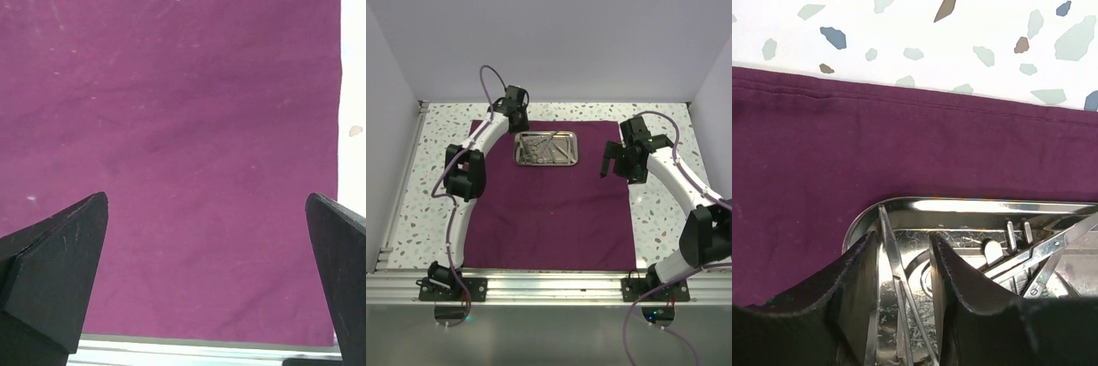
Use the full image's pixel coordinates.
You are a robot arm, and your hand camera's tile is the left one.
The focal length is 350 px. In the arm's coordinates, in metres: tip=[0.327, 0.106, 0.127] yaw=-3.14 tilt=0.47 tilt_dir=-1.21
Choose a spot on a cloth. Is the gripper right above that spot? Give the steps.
Cloth: at (184, 73)
Spot straight below the gripper: (235, 116)
Offset right in the image ≈ -0.038 m
Offset up in the image ≈ 0.030 m
Image right, in the arm's axes = (cos(yaw), sin(yaw)) = (cos(-3.14), sin(-3.14)) = (-1.000, -0.002)
Image up, in the arm's axes = (-sin(yaw), cos(yaw)) = (0.002, -1.000)
Move = offset right × image right + offset up × image up = -0.038 × (-1.000, -0.002) + 0.030 × (0.002, -1.000) = (0.038, -0.030) m
Goal = tip + move = (0.327, 0.106) + (0.038, -0.030) = (0.365, 0.076) m
Length of the move = √(0.038² + (-0.030)²) = 0.048 m
Lined up (within 0.02 m)? 0.048 ≥ 0.02, so no
